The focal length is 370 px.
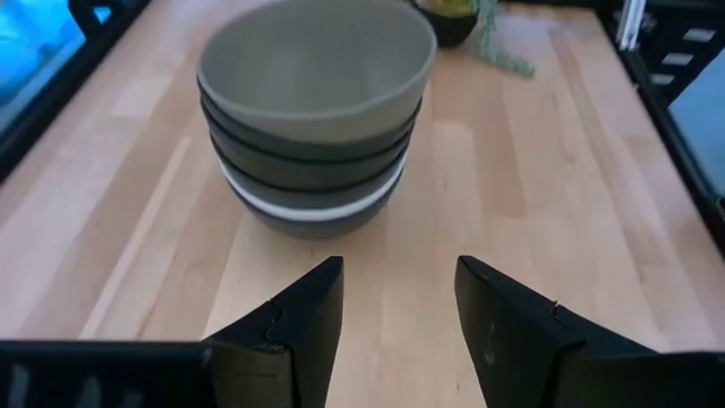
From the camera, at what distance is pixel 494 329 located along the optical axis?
0.257 ft

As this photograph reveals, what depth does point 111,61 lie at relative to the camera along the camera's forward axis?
18.64 inches

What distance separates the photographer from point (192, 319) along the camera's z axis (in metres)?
0.295

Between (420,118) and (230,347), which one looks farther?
(420,118)

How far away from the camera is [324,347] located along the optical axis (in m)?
0.079

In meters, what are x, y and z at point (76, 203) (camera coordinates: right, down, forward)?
(-0.279, -0.004, 0.349)

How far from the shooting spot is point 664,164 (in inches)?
16.81

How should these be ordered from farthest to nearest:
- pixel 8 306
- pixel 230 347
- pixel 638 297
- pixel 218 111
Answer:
pixel 638 297 > pixel 8 306 > pixel 218 111 > pixel 230 347

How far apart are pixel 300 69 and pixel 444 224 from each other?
19.5 cm

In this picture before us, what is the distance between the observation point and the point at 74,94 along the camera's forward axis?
433 millimetres

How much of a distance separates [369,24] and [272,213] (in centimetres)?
15.3

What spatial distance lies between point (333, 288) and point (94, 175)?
39.5cm

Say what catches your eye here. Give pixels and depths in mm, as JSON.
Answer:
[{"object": "small green plant sprig", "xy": [487, 48], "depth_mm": 518}]

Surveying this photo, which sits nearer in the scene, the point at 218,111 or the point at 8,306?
the point at 218,111

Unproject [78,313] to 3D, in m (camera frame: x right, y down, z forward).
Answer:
(-0.231, 0.085, 0.292)

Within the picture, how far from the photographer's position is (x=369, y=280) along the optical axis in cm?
32.5

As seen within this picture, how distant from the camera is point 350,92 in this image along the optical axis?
29.6 centimetres

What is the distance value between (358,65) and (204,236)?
0.206 m
